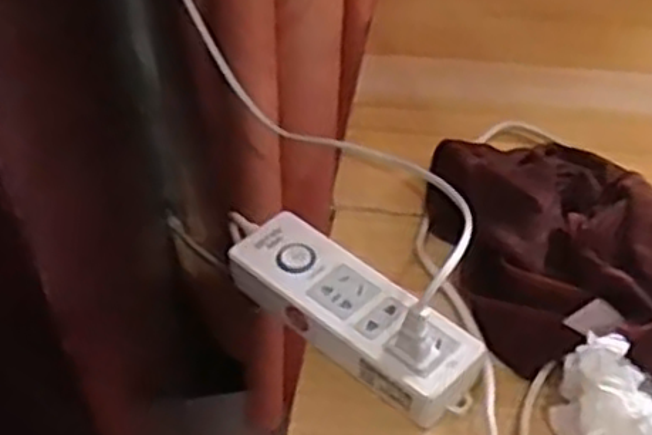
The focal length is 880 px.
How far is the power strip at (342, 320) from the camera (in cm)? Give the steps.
Opposite edges: (247, 235), (464, 397)
Actual size ≈ 16.8 cm
Size in the image = √((464 − 247)² + (397 − 235)²) = 271 px
Distance = focal length × actual size ÷ size in the image = 880 × 16.8 ÷ 271 = 54.6 cm
